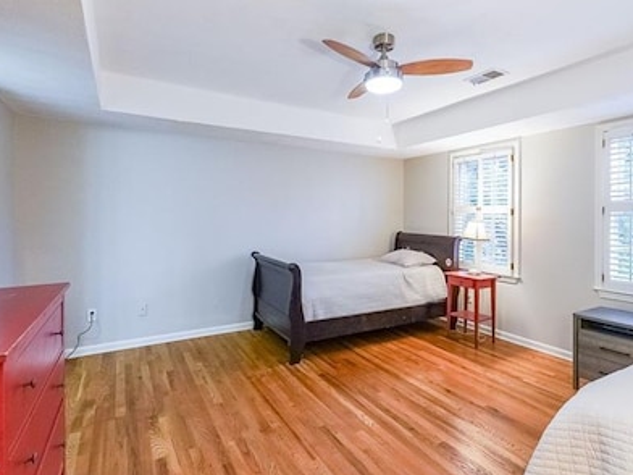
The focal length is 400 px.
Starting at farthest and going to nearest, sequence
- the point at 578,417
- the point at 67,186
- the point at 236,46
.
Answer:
the point at 67,186
the point at 236,46
the point at 578,417

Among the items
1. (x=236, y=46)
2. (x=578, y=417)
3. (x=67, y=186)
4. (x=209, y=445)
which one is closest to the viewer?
(x=578, y=417)

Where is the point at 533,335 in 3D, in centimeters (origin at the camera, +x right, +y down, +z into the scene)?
(217, 98, 381)

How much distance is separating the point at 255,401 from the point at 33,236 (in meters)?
2.51

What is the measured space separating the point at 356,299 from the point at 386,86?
2030 millimetres

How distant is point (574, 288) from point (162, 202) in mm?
4037

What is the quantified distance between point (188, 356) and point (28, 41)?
104 inches

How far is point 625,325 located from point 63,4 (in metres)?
3.71

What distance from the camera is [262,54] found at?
2831 mm

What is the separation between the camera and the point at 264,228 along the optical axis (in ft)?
15.4

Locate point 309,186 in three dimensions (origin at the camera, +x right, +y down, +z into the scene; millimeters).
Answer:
(-61, -604, 4929)

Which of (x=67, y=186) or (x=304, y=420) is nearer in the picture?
(x=304, y=420)

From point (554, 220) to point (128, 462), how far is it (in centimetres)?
382

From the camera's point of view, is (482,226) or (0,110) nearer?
(0,110)

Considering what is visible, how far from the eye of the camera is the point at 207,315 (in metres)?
4.42

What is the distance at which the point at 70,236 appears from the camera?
12.6 feet

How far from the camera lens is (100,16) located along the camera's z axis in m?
2.38

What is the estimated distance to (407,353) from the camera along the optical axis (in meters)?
3.76

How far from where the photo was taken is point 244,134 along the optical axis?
4096 millimetres

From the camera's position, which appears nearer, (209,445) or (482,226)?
(209,445)

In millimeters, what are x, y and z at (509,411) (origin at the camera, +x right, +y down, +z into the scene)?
(1301, 1166, 2560)

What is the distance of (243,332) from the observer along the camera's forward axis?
4.51 m

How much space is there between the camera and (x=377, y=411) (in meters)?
2.63
